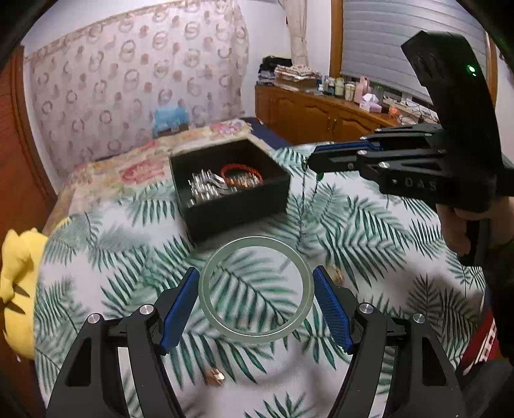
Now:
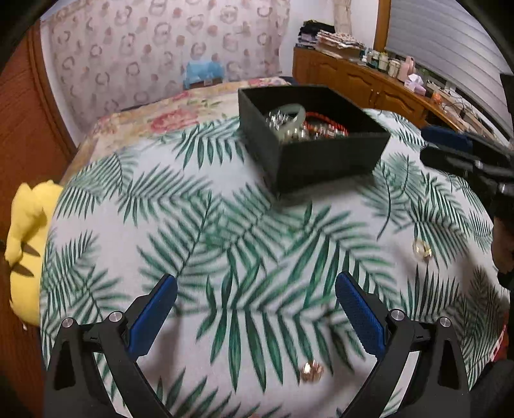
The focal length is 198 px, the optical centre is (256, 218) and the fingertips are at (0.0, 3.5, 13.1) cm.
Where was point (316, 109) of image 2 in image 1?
[240, 161]
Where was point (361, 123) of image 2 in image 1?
[273, 169]
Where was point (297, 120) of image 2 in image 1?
[218, 177]
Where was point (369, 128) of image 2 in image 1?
[278, 173]
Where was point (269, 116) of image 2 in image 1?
[192, 178]
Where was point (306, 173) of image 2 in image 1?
[218, 224]
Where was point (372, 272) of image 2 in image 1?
[270, 299]
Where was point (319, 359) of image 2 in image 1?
[221, 366]
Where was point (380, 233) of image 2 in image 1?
[284, 265]
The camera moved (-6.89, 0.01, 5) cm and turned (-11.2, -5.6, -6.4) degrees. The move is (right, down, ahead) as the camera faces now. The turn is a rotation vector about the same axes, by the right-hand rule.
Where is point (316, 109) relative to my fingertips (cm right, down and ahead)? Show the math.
Same point in image 1: (240, 161)
Lens distortion: too large to triangulate
Depth by eye ≈ 24.0 cm
Right of the camera ≈ 8.4 cm
Down from the camera ≈ -15.4 cm
From the fingertips = (right, down, depth) - fingertips = (8.4, -15.4, 24.0) - (0.0, 3.5, 13.1) = (8.4, -18.9, 10.9) cm
Between the fingers? no
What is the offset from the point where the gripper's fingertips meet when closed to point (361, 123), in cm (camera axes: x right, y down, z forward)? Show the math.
Same point in image 1: (273, 169)
Lens distortion: too large to triangulate
Depth by eye ≈ 18.9 cm
Right of the camera ≈ 12.3 cm
Down from the camera ≈ -11.2 cm
From the fingertips = (right, down, depth) - fingertips = (12.3, -11.2, 18.9) - (0.0, 3.5, 13.1) = (12.3, -14.7, 5.8) cm
Between the fingers? no
